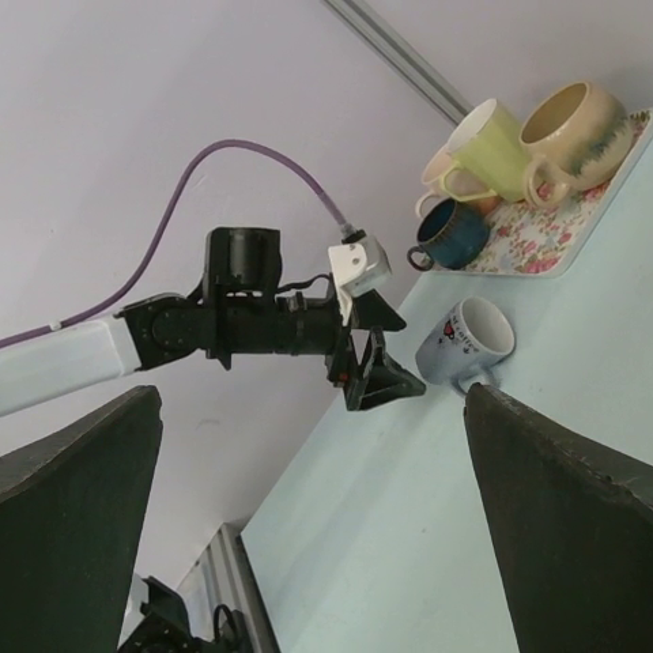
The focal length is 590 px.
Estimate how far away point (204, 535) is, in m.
0.91
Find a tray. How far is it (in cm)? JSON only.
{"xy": [540, 237], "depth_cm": 65.1}
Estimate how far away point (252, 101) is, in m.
0.83
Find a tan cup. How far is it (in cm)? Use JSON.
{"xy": [576, 136], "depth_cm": 56.9}
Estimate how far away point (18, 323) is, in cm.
78.6
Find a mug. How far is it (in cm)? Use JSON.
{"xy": [468, 343], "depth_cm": 57.4}
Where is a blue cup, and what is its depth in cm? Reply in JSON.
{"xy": [452, 237], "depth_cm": 73.1}
